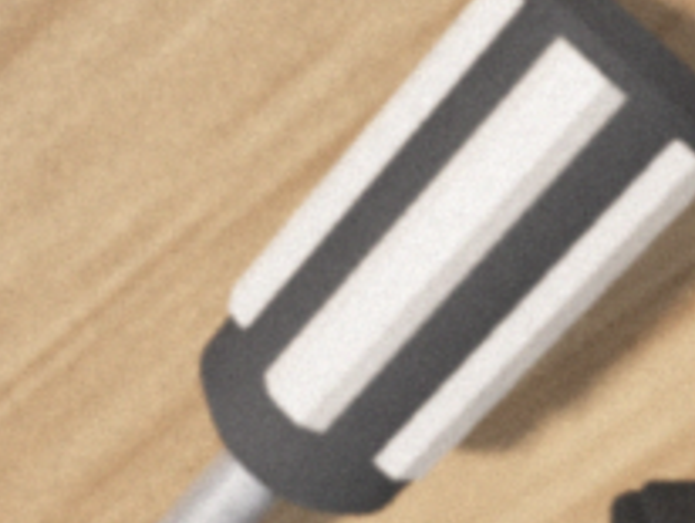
<question>Could you check which is nearer to the camera, the spot at <686, 372> or the screwdriver at pixel <386, 322>?</question>
<answer>screwdriver at pixel <386, 322></answer>
<question>What's the z-distance of the spot at <5, 82> from the camera in inches?</question>
<answer>4</answer>
<question>What's the depth to the spot at <116, 386> in inches?</question>
<answer>5</answer>
<question>What's the straight distance from the spot at <5, 82> over to the screwdriver at pixel <386, 322> in inches?</question>
<answer>2</answer>
<question>What's the length of the vector from the spot at <109, 146> to the spot at <116, 386> in inches?</question>
<answer>1</answer>
<question>How far is the spot at <109, 146> from where the picture was taken in inches?</question>
<answer>4</answer>
